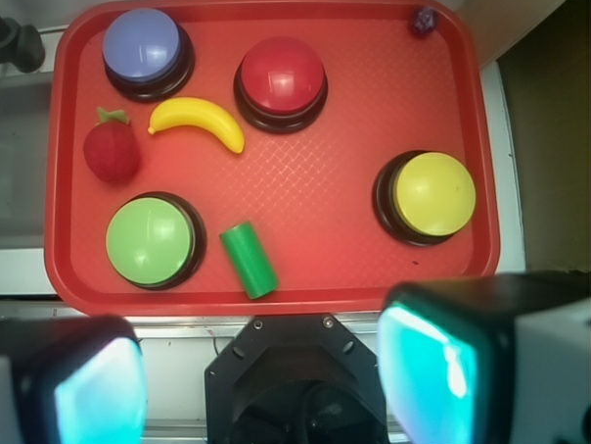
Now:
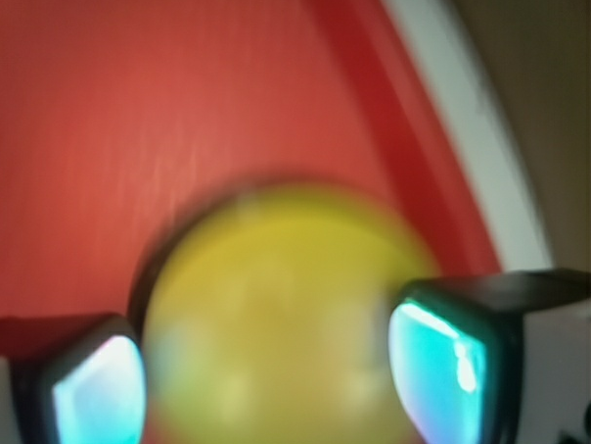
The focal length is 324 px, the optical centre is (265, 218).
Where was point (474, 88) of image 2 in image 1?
[510, 158]
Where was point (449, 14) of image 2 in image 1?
[510, 128]
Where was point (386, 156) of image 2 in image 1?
[469, 167]
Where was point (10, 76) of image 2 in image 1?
[357, 96]
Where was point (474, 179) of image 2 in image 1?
[499, 191]
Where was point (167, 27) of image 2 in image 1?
[410, 100]
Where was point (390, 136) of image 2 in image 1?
[472, 161]
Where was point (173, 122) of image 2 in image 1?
[403, 130]
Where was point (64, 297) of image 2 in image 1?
[351, 170]
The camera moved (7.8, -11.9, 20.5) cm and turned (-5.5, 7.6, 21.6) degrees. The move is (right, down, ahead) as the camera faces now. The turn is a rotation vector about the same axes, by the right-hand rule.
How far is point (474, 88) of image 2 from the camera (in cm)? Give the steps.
In image 1: (510, 158)
Lens distortion: too large to triangulate
Estimated depth ≈ 12.7 cm
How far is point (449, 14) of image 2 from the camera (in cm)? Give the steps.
In image 1: (510, 128)
Lens distortion: too large to triangulate
Estimated depth ≈ 12.6 cm
